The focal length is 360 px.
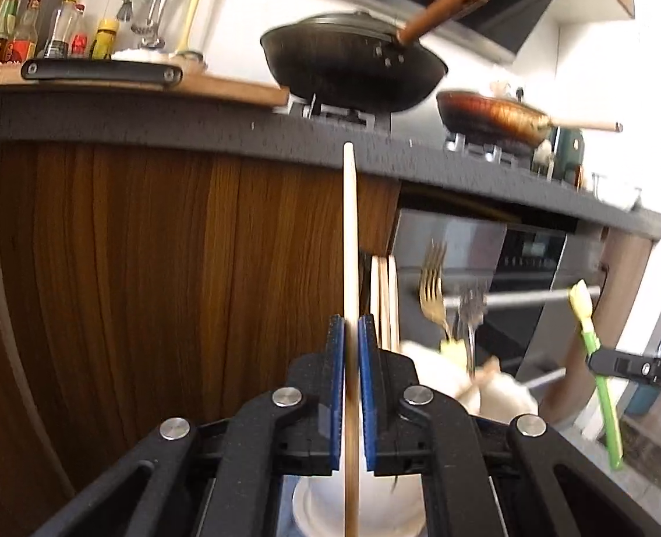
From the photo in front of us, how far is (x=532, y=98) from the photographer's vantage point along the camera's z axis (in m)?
1.099

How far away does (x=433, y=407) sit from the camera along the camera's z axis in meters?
0.077

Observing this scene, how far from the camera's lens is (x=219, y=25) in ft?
2.326

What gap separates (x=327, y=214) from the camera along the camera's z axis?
388 mm

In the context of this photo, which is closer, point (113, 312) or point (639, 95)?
point (113, 312)

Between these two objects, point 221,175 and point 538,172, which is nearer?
point 221,175

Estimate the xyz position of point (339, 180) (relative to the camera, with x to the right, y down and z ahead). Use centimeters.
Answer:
(0.9, -9.5, 37.7)

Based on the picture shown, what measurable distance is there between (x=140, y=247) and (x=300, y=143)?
191 mm

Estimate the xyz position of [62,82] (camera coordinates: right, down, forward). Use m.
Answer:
(-0.203, -0.131, 0.184)

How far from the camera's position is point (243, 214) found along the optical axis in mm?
355

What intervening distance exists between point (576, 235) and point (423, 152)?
45.6 centimetres

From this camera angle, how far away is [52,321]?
31.5 cm

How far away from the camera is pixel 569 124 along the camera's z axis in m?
0.598

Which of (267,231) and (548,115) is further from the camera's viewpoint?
(548,115)

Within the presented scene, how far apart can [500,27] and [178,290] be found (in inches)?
44.97

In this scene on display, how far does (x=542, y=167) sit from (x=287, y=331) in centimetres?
98.5

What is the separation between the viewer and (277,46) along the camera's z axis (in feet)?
1.685

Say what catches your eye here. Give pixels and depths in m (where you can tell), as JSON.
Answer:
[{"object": "brown pan", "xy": [493, 115], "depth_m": 0.686}, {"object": "long wooden chopstick", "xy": [350, 237]}, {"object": "grey counter", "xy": [179, 121], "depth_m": 0.275}, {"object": "black wok", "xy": [353, 63], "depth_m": 0.482}]
